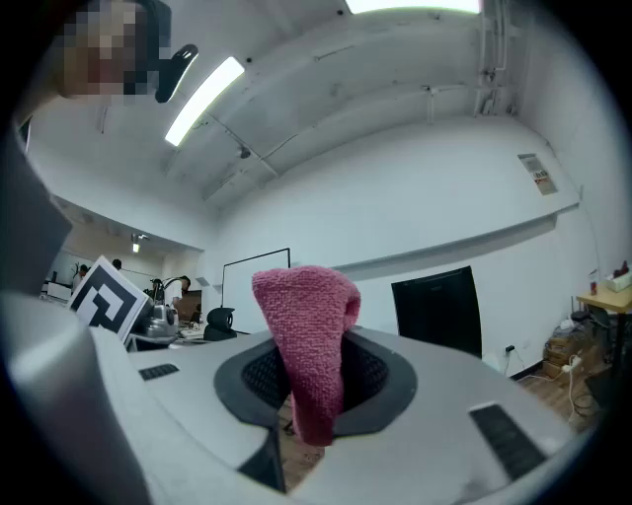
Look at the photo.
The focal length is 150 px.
<question>What distance is the pink cloth located at (307, 345) from the camera at? Use a full sentence.</question>
<answer>From where the picture was taken, the pink cloth located at (307, 345) is about 7cm away.</answer>
<question>How much farther into the scene does the spot at pixel (246, 176) lie than the spot at pixel (367, 236)? Use a full sentence.</question>
<answer>The offset in depth of the spot at pixel (246, 176) relative to the spot at pixel (367, 236) is 76cm.</answer>
<question>The spot at pixel (313, 200) or the spot at pixel (353, 227): which one is nearer the camera? Use a full sentence.</question>
<answer>Of the spot at pixel (313, 200) and the spot at pixel (353, 227), the one in front from the camera's view is the spot at pixel (353, 227).</answer>
